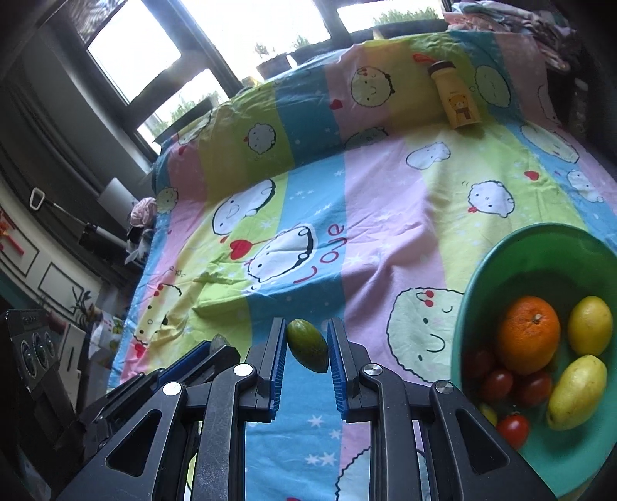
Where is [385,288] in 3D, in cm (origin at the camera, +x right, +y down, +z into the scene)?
(7.4, 2.3, 21.4)

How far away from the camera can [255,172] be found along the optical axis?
1.747ft

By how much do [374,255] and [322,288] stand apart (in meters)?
0.063

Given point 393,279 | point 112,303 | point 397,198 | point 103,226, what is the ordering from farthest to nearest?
point 112,303 > point 103,226 > point 397,198 > point 393,279

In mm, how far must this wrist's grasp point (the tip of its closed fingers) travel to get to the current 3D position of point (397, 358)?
89

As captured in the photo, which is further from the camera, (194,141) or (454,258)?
(194,141)

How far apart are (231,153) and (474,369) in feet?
1.997

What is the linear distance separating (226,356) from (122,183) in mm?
1476

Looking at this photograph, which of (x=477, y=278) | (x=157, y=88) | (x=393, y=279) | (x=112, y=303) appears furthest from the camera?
(x=112, y=303)

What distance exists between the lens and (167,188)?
0.585 metres

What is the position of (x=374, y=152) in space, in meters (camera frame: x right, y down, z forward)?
(0.123, -0.201, 0.382)

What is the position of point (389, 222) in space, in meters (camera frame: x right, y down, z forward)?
(0.101, -0.050, 0.276)

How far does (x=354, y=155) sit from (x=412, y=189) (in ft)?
0.531

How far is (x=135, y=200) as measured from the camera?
968mm

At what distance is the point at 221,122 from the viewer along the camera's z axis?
493 mm

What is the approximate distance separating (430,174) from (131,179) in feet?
4.815

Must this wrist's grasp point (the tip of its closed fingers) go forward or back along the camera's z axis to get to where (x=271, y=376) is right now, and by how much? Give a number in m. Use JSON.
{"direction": "back", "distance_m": 0.051}

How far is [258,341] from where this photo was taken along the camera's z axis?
0.273 meters

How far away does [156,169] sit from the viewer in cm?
58.3

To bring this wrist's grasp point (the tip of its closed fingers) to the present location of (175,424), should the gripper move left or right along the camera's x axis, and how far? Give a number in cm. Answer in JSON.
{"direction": "left", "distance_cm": 4.0}

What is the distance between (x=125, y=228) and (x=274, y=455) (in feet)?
4.214

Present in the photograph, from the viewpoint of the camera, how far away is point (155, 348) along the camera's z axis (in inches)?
13.42

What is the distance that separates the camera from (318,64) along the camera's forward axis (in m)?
0.405

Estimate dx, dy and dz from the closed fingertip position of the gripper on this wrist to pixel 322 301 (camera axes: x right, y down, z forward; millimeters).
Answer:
(16, 3, 119)

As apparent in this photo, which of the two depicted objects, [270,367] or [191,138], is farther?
[191,138]

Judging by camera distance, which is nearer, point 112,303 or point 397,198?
point 397,198

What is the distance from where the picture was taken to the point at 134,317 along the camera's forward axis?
1.382 ft
